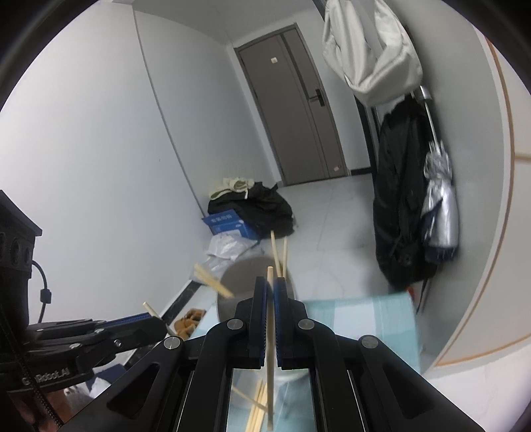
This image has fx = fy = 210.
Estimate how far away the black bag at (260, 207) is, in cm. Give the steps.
True size ≈ 50.9 cm
Edges: (228, 193), (293, 222)
Size in the image = √((293 - 228)² + (222 - 193)²) = 71 px
Distance from the camera = focal length · true size / size in the image = 210 · 50.9 / 71 = 150.5 cm
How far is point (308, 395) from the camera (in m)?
0.223
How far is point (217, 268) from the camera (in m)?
1.213
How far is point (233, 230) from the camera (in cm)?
141.9
